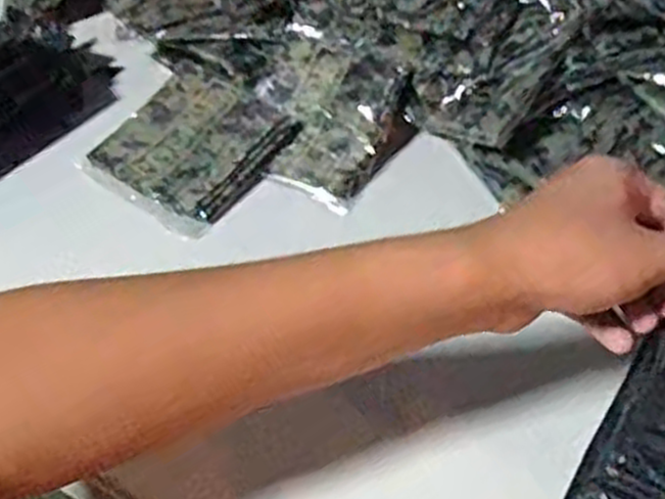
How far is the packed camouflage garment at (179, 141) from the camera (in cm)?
63.7
